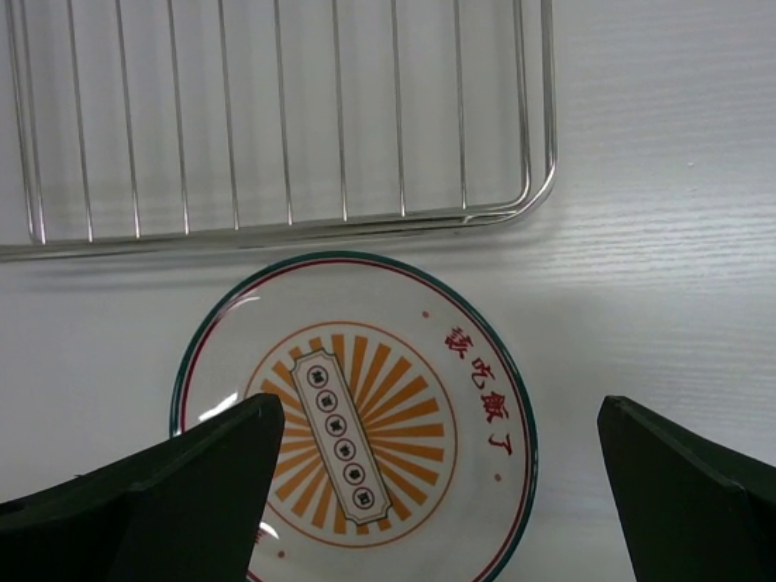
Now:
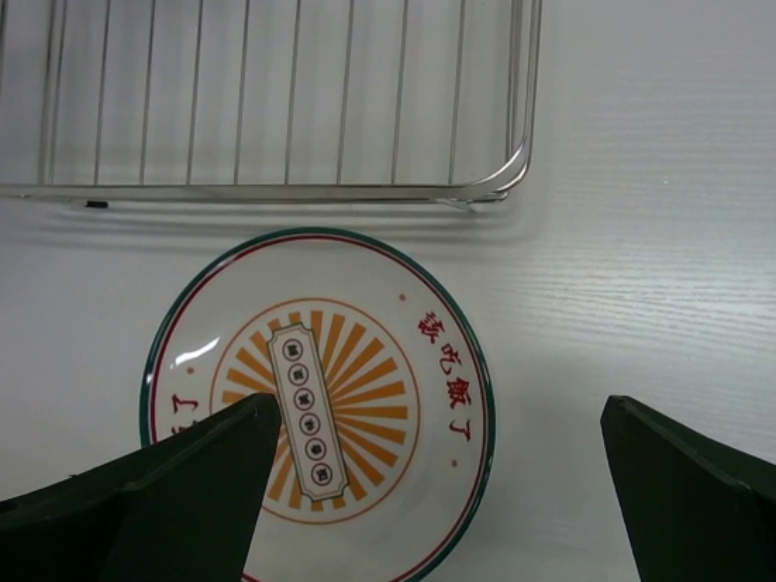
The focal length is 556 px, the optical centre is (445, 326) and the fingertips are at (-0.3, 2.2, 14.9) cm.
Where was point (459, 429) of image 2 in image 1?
[499, 443]
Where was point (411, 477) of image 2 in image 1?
[455, 494]
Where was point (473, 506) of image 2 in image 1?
[524, 517]
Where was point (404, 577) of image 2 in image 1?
out of view
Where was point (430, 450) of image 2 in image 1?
[471, 465]
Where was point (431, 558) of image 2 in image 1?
[487, 573]
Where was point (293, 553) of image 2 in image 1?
[344, 578]
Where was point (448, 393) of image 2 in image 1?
[484, 408]
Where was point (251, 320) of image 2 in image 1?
[271, 350]
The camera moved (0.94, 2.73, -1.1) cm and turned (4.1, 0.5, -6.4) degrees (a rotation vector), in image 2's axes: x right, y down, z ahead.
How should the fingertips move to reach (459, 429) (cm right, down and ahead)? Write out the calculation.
Match in image 1: (499, 443)
Lens distortion: small
With the camera's turn undone = (499, 443) rotated by (-4.1, -0.5, 6.4) degrees = (479, 490)
Disparity in y = 490 - 429 = 61 px
Pixels from centre = 490 - 326 = 164 px
Depth = (focal length · move down - pixels from centre · move ahead) / disparity = (556 · 2.73 - 164 · (-1.1)) / 61 = (1517.88 - (-180.4)) / 61 = 1698.28 / 61 = 27.8 cm
Right of the camera = (x - centre x) · depth / focal length = (459 - 445) · 27.8 / 556 = 0.7 cm
Down from the camera = (y - centre y) · depth / focal length = (429 - 326) · 27.8 / 556 = 5.2 cm
Offset = (right, down, depth) - fingertips = (0.7, 5.2, 27.8) - (-0.3, 2.2, 14.9) = (1.0, 3.0, 12.9) cm
Between the fingers? no
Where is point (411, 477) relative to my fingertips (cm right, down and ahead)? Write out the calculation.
Match in image 1: (455, 494)
Lens distortion: small
With the camera's turn undone = (455, 494) rotated by (-4.1, -0.5, 6.4) degrees = (429, 538)
Disparity in y = 538 - 477 = 61 px
Pixels from centre = 538 - 326 = 212 px
Depth = (focal length · move down - pixels from centre · move ahead) / disparity = (556 · 2.73 - 212 · (-1.1)) / 61 = (1517.88 - (-233.2)) / 61 = 1751.08 / 61 = 28.7 cm
Right of the camera = (x - centre x) · depth / focal length = (411 - 445) · 28.7 / 556 = -1.8 cm
Down from the camera = (y - centre y) · depth / focal length = (477 - 326) · 28.7 / 556 = 7.8 cm
Offset = (right, down, depth) - fingertips = (-1.8, 7.8, 28.7) - (-0.3, 2.2, 14.9) = (-1.5, 5.6, 13.8) cm
Between the fingers? no
